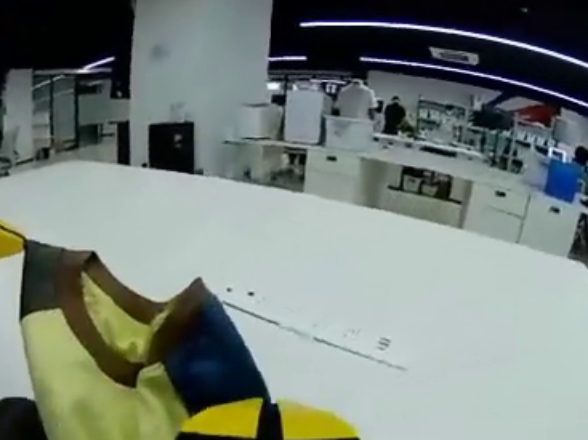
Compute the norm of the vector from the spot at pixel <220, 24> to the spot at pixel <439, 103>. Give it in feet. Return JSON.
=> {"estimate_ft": 15.2}
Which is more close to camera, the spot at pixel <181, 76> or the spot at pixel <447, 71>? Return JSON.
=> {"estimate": "spot at pixel <181, 76>"}
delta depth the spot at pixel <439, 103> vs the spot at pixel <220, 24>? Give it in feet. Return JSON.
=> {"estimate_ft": 10.2}
